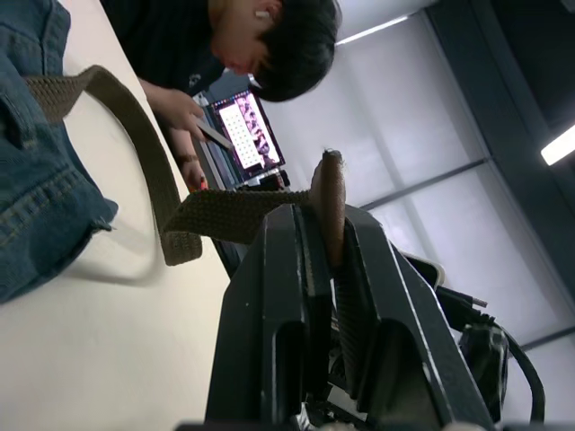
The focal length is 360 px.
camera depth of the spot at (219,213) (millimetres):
123
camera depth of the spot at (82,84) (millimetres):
256
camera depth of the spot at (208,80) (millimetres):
912
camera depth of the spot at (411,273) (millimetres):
66
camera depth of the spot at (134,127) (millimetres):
346
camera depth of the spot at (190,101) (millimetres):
865
